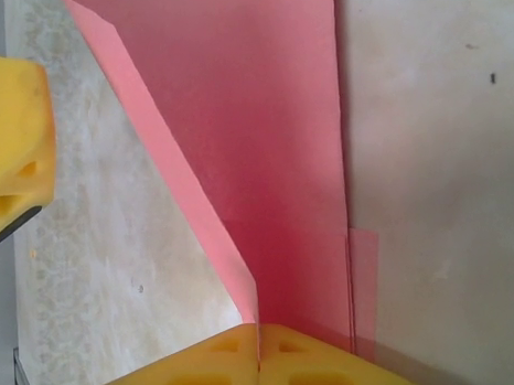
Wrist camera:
### Distance from the end of the fingers to the pink paper at 201,11, please. No need to be exact.
Approx. 72 millimeters.

